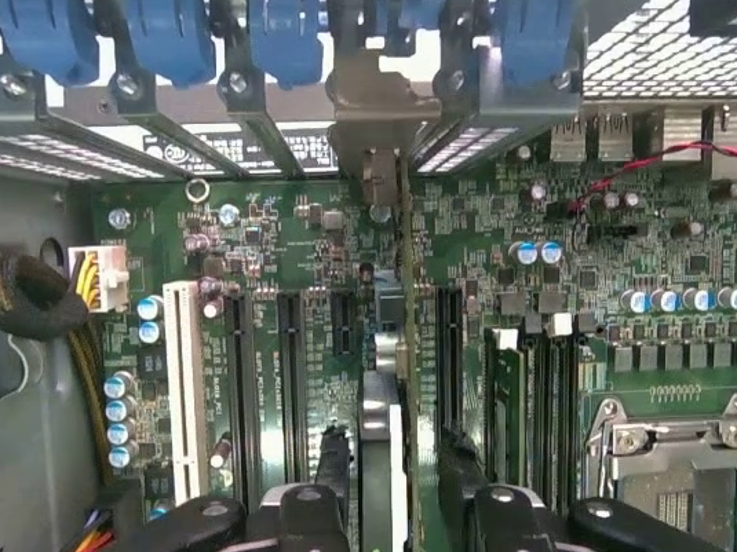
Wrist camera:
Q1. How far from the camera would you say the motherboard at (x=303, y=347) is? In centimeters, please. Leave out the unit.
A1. 21.4

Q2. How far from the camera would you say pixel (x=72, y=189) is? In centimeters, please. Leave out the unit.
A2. 20.2

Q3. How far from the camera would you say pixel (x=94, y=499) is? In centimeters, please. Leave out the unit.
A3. 21.0

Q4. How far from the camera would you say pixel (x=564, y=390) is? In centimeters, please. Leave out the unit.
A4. 21.7

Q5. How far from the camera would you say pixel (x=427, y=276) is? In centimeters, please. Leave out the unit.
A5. 21.5

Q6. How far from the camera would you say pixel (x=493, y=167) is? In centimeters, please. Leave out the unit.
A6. 21.3

